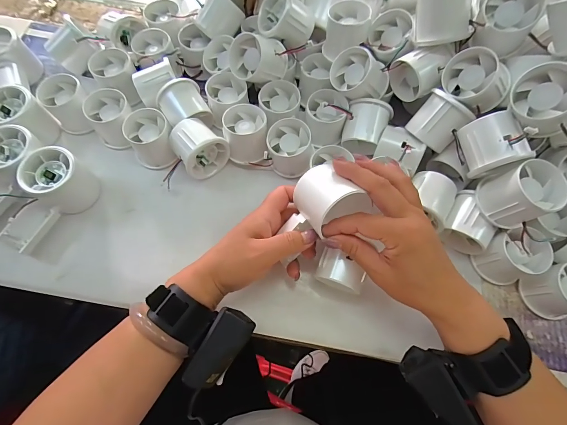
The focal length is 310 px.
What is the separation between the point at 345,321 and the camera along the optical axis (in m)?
0.346

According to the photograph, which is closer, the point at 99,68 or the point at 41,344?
the point at 99,68

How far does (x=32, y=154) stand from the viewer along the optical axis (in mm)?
336

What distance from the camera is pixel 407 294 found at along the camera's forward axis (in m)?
0.257

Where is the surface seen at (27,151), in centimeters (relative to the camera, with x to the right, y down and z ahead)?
(-27.9, -6.6, 33.9)

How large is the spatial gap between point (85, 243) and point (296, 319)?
10.10 inches

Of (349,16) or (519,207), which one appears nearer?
(519,207)

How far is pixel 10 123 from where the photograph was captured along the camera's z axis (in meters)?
0.351

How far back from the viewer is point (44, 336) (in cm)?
60.0

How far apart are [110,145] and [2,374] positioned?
0.449 meters

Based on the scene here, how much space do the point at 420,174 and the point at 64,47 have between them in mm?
471

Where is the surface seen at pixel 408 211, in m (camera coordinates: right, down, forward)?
(0.105, -0.001, 0.264)

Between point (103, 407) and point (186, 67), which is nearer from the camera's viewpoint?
point (103, 407)

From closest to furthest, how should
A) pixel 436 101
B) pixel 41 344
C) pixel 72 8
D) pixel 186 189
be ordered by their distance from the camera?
pixel 436 101 < pixel 186 189 < pixel 72 8 < pixel 41 344

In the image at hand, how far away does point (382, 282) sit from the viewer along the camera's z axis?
0.264m

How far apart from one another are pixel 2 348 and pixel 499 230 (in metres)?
0.751

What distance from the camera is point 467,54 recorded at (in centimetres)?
32.3

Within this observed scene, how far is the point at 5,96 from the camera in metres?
0.370

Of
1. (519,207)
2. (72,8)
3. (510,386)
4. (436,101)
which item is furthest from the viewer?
(72,8)

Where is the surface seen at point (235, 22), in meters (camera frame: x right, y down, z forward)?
(-0.063, -0.252, 0.415)

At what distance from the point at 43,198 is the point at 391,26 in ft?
1.445

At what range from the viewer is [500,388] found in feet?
0.788

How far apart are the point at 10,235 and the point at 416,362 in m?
0.429
